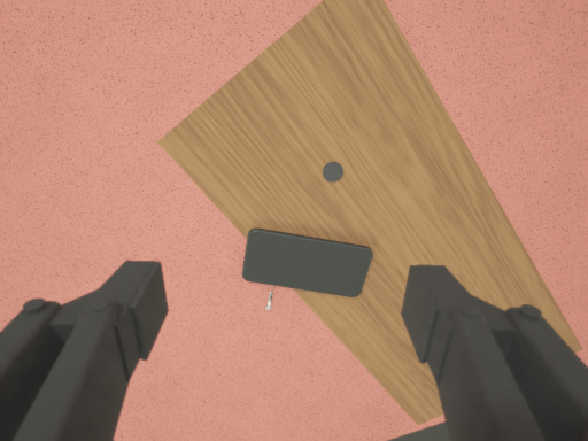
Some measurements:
to point at the spot at pixel column 238, row 301 how must the gripper move in left right and up down 6 centimetres left and 22 centimetres down
tell me up or down in the wrist image to point at the spot at pixel column 487, row 32 up
Am I, at my fingertips, closer than 43 centimetres to the phone? Answer yes or no. yes
What is the forward (approach-axis) distance from the jaw tips to the spot at pixel column 562, row 87? 28 centimetres
What's the approach-axis offset to the coin from the fingertips? 28 centimetres
